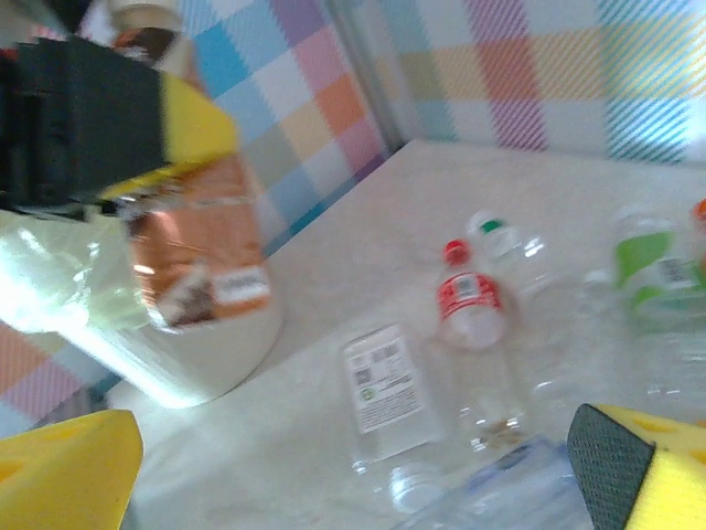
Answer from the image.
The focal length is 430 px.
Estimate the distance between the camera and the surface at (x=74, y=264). Around 35.6 centimeters.
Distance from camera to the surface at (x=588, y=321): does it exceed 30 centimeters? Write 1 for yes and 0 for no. 1
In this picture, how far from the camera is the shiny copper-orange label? Around 19.2 centimeters.
